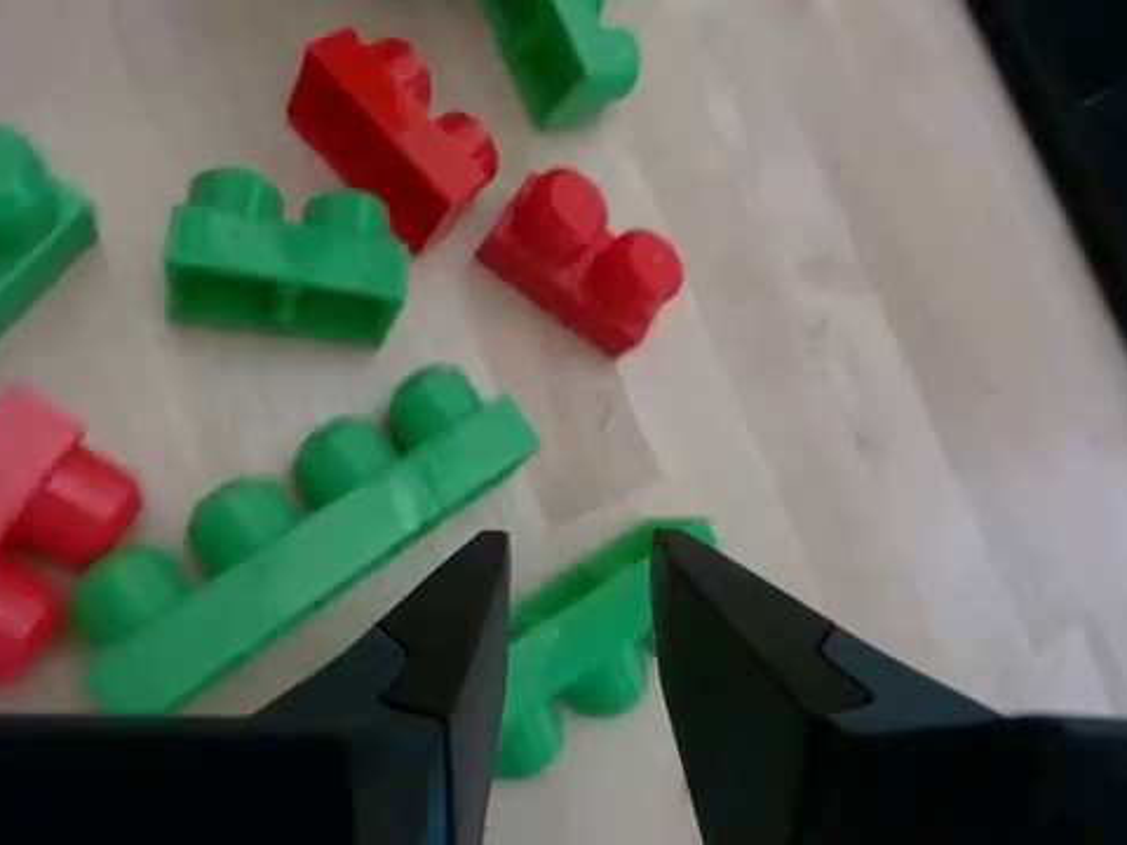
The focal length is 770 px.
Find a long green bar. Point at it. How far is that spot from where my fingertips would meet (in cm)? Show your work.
Where the fingertips would meet: pixel (584, 559), depth ≈ 10.9 cm
Long green bar: pixel (318, 552), depth ≈ 19.1 cm
Forward = object depth - fingertip depth = 19.1 - 10.9 = 8.2 cm
Right of the fingertips ≈ -5.8 cm
Down from the fingertips ≈ 1.2 cm
Straight-line distance = sqrt(forward^2 + right^2 + down^2) = sqrt(8.2^2 + (-5.8)^2 + 1.2^2) = 10.1 cm
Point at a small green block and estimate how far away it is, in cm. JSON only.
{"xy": [574, 634], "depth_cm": 21.1}
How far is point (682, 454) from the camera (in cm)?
27.5
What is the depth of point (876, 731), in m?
0.054
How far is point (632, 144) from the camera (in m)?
0.300
